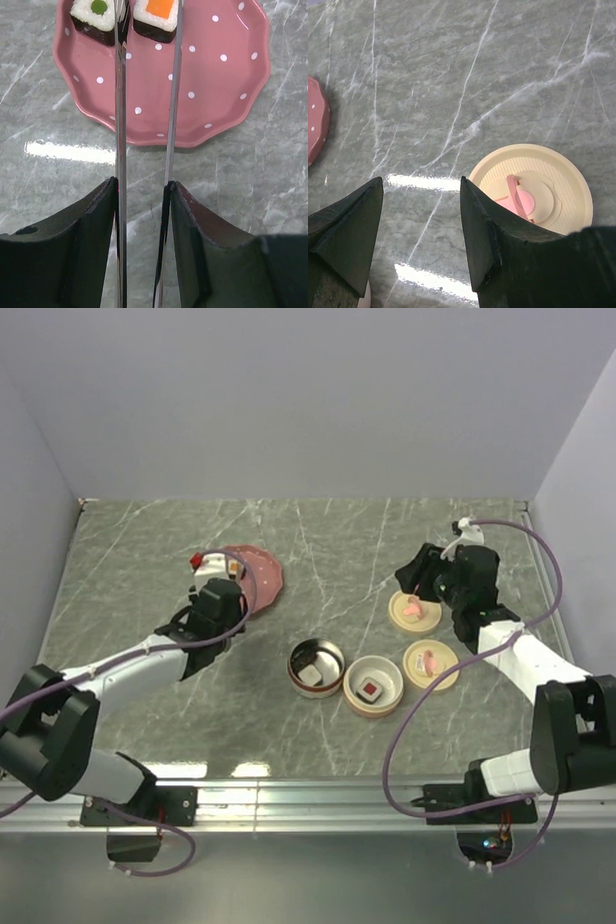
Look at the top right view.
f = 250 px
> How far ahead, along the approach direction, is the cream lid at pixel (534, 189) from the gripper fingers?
About 44 millimeters.
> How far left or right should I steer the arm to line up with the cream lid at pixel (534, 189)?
Right: 103 millimeters.
